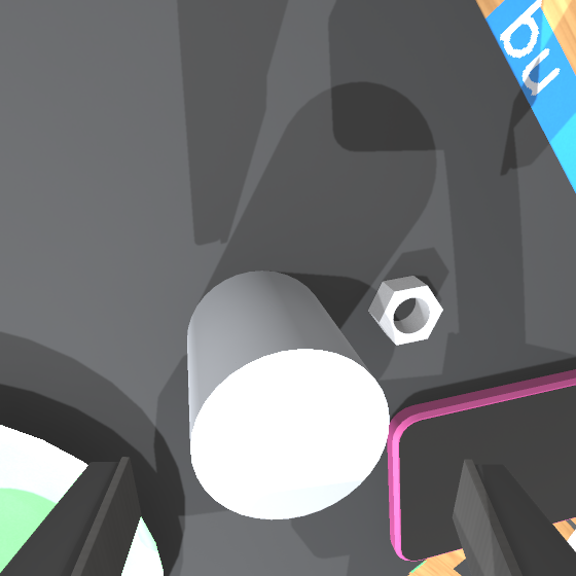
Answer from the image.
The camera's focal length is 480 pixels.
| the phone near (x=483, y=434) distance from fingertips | 0.108 meters |
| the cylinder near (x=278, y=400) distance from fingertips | 0.019 meters |
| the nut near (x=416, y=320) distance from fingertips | 0.078 meters |
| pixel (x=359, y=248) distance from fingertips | 0.078 meters |
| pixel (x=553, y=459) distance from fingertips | 0.143 meters |
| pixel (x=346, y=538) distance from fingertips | 0.113 meters |
